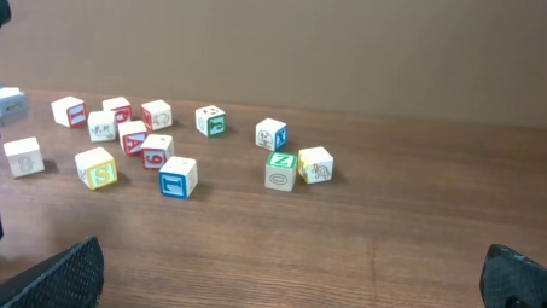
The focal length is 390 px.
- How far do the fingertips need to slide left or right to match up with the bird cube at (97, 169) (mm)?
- Left 210 millimeters.
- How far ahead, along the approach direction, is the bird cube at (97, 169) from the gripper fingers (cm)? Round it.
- Around 28 centimeters.
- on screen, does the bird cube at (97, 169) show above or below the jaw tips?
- Above.
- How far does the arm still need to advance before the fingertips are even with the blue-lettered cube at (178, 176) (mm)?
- Around 271 millimeters.
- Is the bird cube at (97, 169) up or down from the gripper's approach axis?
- Down.
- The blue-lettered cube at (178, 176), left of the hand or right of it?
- Left.
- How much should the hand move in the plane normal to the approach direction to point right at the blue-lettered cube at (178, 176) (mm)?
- Left 121 millimeters, down 150 millimeters.
